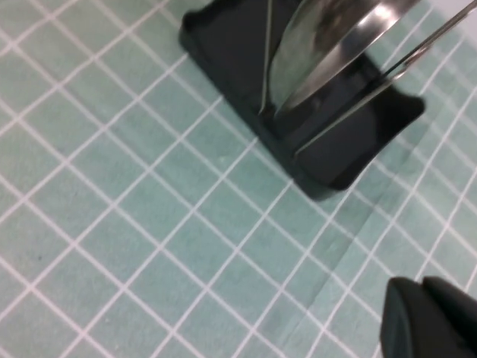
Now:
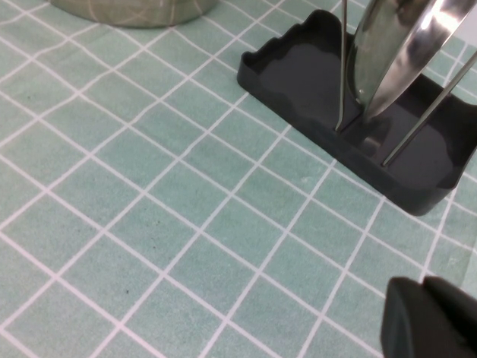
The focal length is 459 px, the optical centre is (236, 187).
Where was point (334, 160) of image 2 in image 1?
[255, 139]
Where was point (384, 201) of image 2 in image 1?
[290, 185]
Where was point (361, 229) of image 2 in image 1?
[261, 212]
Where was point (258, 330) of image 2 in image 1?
[149, 297]
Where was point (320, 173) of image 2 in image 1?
[238, 153]
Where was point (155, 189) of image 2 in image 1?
[77, 159]
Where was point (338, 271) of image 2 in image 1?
[230, 250]
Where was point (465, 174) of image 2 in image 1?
[374, 162]
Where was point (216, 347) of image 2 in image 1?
[111, 310]
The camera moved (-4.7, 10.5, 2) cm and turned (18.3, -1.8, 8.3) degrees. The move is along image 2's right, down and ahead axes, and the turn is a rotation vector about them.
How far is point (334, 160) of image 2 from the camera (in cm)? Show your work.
Same point in image 1: (255, 139)
Lens distortion: small
Corrected for the turn = (255, 139) rotated by (-18.3, 1.8, -8.3) degrees = (274, 283)
Disparity in y = 283 - 160 = 123 px
Pixels from centre = 283 - 187 = 96 px
Depth = (focal length * move down - pixels from centre * move ahead) / disparity = (459 * 10.5 - 96 * 2) / 123 = (4819.5 - 192) / 123 = 4627.5 / 123 = 37.6 cm
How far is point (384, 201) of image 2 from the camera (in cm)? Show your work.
Same point in image 1: (290, 185)
Lens distortion: small
Corrected for the turn = (290, 185) rotated by (-18.3, 1.8, -8.3) degrees = (318, 327)
Disparity in y = 327 - 201 = 126 px
Pixels from centre = 327 - 187 = 140 px
Depth = (focal length * move down - pixels from centre * move ahead) / disparity = (459 * 10.5 - 140 * 2) / 126 = (4819.5 - 280) / 126 = 4539.5 / 126 = 36.0 cm
